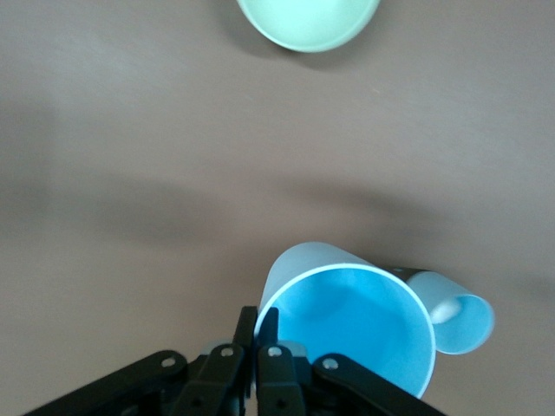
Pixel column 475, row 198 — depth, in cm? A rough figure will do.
42cm
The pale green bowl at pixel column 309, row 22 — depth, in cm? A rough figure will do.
34cm
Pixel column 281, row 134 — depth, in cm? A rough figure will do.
38cm
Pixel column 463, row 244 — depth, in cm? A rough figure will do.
44cm
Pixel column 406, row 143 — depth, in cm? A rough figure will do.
40cm
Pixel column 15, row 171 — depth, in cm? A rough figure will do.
38cm
